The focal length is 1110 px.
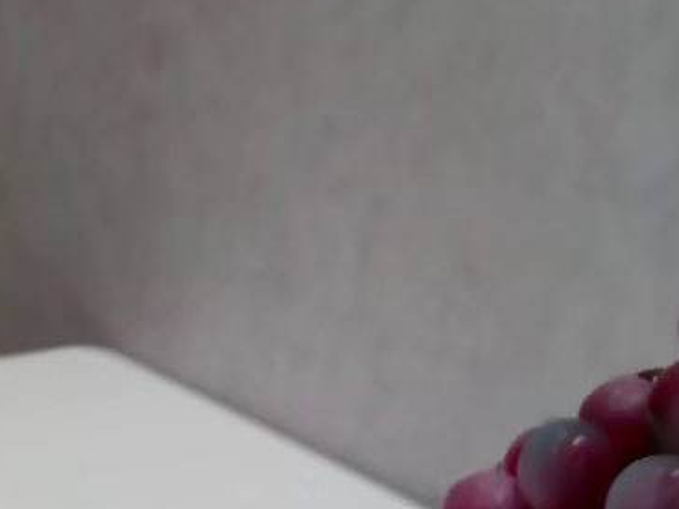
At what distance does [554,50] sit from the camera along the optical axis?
624 millimetres

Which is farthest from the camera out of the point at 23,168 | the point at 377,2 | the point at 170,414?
the point at 23,168

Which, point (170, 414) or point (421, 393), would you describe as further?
point (170, 414)

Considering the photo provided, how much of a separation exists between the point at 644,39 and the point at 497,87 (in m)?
0.097

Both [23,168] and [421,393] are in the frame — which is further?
[23,168]

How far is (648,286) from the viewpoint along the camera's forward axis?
601mm

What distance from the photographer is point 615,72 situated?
600 mm

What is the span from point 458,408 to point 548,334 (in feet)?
0.281

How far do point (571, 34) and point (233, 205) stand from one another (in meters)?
0.300

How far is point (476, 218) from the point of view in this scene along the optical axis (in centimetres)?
67.0

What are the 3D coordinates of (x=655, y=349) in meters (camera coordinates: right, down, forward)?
(0.173, 0.052, 0.602)

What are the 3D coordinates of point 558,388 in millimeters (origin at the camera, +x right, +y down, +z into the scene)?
(128, 78, 647)

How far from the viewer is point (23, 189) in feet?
3.247

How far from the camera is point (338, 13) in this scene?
2.388 ft

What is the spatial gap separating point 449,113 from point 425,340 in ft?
0.475

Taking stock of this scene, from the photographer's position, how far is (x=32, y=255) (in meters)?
0.991

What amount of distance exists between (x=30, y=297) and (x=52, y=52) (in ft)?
0.704

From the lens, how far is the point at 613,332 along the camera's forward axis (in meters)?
0.618

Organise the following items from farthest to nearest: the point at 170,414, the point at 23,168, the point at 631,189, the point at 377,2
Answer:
the point at 23,168, the point at 170,414, the point at 377,2, the point at 631,189

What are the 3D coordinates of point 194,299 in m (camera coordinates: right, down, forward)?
(-0.109, 0.034, 0.856)

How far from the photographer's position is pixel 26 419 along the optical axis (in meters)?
0.782

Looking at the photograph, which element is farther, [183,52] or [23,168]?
[23,168]

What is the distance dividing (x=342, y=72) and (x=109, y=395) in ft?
1.008
